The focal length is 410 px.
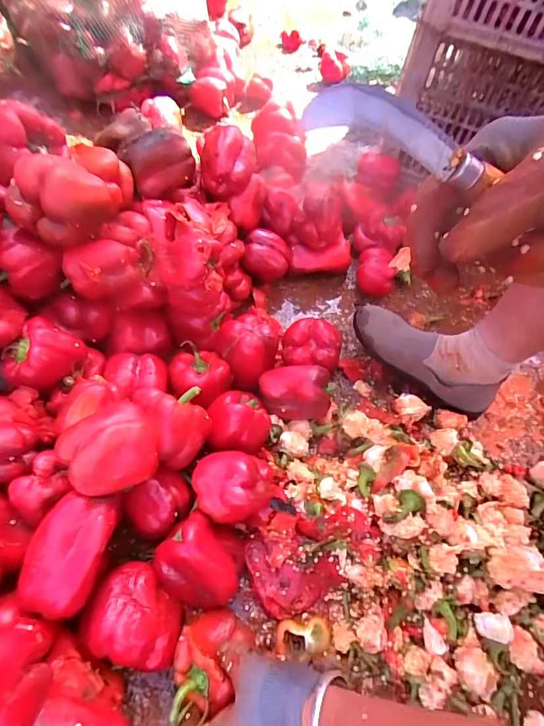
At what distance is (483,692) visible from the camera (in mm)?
432

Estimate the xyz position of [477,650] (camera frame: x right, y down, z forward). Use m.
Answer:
(0.229, 0.318, 0.452)

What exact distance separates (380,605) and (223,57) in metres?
1.172

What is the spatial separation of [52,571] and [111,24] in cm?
104.9

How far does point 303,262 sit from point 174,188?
0.785 ft

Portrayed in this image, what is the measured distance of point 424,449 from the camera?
1.868 ft

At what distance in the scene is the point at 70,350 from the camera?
1.574ft

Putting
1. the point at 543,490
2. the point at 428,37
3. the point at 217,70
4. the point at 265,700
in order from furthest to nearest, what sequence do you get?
the point at 217,70 → the point at 428,37 → the point at 543,490 → the point at 265,700

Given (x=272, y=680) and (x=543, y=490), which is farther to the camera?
(x=543, y=490)

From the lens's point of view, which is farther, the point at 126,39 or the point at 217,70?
the point at 217,70

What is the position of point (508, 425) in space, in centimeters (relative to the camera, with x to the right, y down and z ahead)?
(36.6, 9.7, 63.1)

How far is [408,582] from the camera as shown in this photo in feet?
1.517

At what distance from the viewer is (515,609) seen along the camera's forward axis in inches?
18.67

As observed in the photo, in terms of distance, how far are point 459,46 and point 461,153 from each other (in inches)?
24.82

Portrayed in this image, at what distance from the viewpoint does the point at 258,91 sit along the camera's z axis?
1.033m

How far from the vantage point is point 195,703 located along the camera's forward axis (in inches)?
15.51

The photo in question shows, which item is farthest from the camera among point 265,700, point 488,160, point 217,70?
point 217,70

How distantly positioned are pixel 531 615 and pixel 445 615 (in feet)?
0.344

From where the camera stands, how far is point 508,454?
605mm

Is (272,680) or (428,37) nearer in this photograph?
(272,680)

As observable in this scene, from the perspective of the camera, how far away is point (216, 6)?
4.464 feet

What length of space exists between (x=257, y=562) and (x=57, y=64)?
3.615 ft

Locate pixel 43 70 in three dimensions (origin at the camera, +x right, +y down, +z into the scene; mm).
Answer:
(-541, -691, 962)
